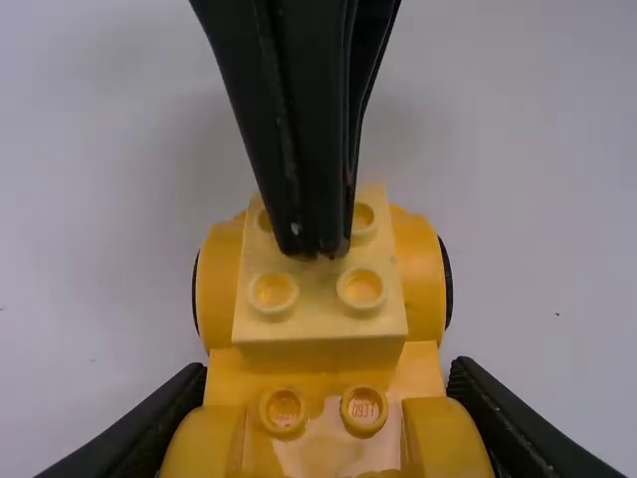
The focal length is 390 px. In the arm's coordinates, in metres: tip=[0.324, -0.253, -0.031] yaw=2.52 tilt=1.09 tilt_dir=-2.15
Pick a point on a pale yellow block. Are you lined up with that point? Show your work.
Pale yellow block: pixel (318, 311)
Where the gripper would land if it went straight down: (329, 383)
Gap right in the image ≈ 0.002 m
Gap up in the image ≈ 0.003 m
Image right, in the arm's axes = (cos(yaw), sin(yaw)) = (cos(2.52), sin(2.52)) = (-0.813, 0.582)
Image up, in the arm's axes = (-sin(yaw), cos(yaw)) = (-0.582, -0.813)
Move = gap right × image right + gap up × image up = 0.002 × (-0.813, 0.582) + 0.003 × (-0.582, -0.813) = (-0.003, -0.001) m
New position = tip + move = (0.324, -0.253) + (-0.003, -0.001) = (0.321, -0.254) m
Length of the move = √((-0.003)² + (-0.001)²) = 0.003 m
Lined up (within 0.02 m)? 0.003 < 0.02, so yes
